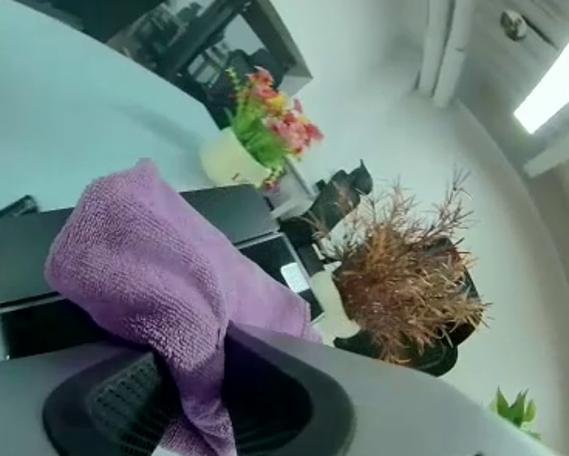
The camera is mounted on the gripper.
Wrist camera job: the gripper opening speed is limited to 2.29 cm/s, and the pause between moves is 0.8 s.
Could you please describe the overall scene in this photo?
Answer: The view is tilted and shows a purple cloth in front of a dark object, close to the camera. Behind it are a pale table surface, a pot of colorful flowers, and a brown, dry-looking plant. A white wall and a bright ceiling light are visible toward the right.
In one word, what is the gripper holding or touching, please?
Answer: Cloth
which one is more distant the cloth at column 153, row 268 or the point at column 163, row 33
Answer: point at column 163, row 33
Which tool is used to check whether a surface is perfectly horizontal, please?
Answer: A spirit level
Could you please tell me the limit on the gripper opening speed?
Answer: The gripper opening speed is limited to 2.29 cm/s.
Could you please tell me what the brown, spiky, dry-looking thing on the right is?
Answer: A dried-looking plant
